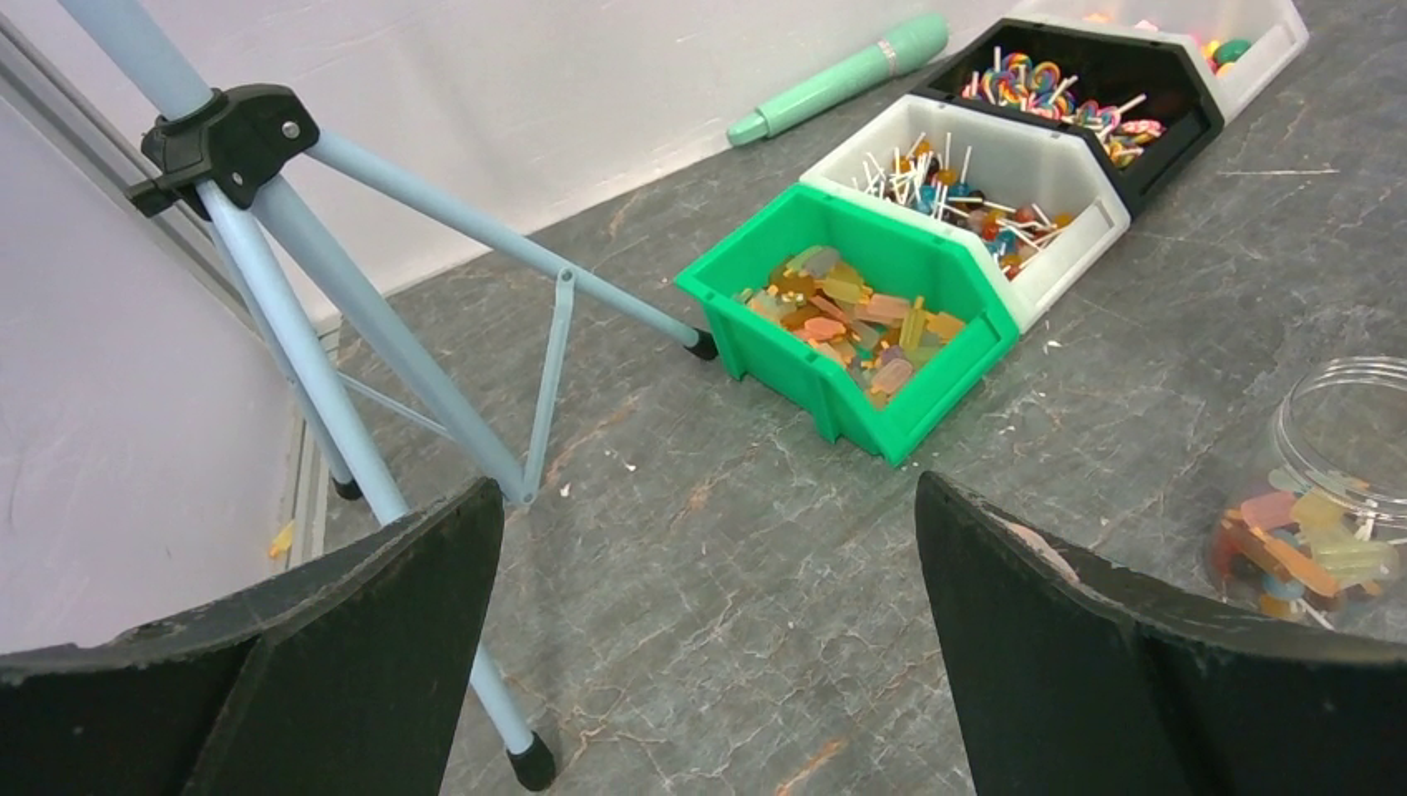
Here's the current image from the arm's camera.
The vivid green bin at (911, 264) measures 132mm across.
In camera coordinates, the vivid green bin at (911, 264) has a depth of 456mm.
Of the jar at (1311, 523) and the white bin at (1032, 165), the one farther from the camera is the white bin.
